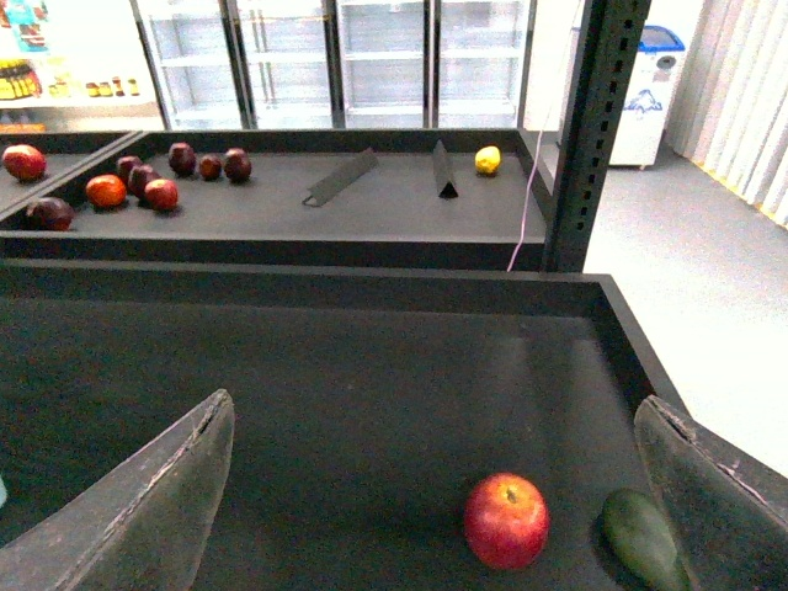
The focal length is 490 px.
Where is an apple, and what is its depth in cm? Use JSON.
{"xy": [507, 517], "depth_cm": 44.7}
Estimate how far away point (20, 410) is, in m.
0.646
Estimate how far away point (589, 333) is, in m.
0.772
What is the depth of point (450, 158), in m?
1.471
